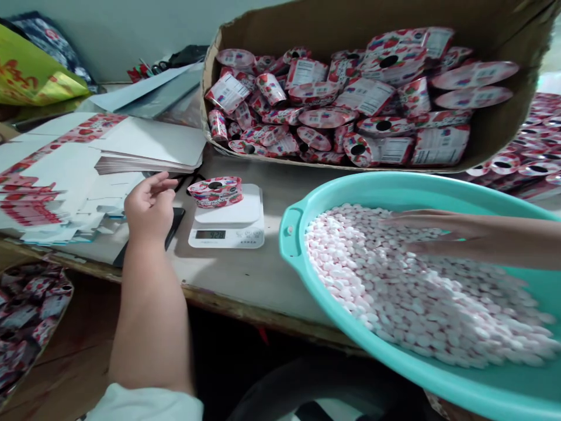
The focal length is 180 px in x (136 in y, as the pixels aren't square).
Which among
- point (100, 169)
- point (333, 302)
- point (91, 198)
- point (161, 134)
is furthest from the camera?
point (161, 134)

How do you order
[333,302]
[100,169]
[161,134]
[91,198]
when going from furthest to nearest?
[161,134] → [100,169] → [91,198] → [333,302]

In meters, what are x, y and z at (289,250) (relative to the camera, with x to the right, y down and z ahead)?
(0.009, 0.061, 0.219)

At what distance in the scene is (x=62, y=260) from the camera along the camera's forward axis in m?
0.26

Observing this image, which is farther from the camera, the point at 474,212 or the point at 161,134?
the point at 161,134

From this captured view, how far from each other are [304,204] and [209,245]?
17.9cm

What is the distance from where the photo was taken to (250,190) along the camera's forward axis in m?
0.37

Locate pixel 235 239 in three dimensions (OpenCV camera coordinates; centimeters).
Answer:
(-7.8, 6.6, 31.0)

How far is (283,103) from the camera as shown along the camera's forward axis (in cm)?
41.2

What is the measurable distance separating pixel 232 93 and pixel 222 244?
402 millimetres

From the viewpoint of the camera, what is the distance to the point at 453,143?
38.8 centimetres

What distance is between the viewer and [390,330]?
231 millimetres

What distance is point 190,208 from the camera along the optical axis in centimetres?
36.9

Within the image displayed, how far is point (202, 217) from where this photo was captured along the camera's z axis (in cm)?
31.9

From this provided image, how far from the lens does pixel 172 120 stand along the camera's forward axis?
1.421ft

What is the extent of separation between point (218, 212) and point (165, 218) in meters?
0.11

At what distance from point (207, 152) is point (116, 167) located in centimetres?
22.0

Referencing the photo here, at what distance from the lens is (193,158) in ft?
1.23

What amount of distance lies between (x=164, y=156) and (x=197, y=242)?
250 millimetres

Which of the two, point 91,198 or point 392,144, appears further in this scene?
point 392,144

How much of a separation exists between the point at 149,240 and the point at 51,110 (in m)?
1.04

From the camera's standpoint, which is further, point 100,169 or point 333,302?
point 100,169

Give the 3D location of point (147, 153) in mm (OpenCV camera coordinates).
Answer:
(-274, -158, 332)
